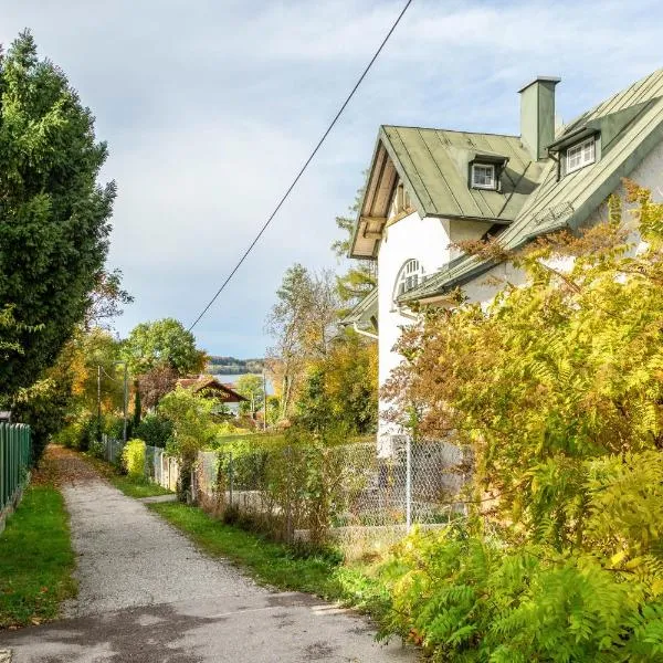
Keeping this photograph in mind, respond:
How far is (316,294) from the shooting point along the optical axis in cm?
5069

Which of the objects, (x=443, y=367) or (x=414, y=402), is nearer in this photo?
(x=443, y=367)

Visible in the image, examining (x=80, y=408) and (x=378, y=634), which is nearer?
(x=378, y=634)

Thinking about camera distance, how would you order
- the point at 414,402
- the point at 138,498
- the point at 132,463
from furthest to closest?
the point at 132,463, the point at 138,498, the point at 414,402

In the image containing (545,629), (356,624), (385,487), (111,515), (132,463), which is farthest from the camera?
(132,463)

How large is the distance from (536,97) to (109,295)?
1829 cm

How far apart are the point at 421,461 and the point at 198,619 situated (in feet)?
23.7

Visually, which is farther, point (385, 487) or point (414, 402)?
point (385, 487)

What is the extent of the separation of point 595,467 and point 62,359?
27988 mm

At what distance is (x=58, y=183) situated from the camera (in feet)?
48.1

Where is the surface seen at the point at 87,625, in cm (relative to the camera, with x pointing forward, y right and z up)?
(803, -255, -308)

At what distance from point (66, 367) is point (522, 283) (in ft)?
69.5

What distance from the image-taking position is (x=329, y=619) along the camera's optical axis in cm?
790

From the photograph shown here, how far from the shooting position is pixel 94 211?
14.9 metres

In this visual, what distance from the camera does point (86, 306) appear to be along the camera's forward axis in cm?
1789

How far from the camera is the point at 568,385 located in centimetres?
444

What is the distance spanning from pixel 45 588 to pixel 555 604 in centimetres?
789

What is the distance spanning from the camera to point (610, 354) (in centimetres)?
423

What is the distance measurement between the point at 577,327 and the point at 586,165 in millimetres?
13902

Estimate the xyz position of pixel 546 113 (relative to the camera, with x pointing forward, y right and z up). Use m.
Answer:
(21.64, 6.07, 6.16)

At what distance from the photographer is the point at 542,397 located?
468 cm

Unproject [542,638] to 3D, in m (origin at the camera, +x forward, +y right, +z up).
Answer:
(3.69, 1.01, -1.47)

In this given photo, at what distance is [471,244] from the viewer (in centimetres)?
542
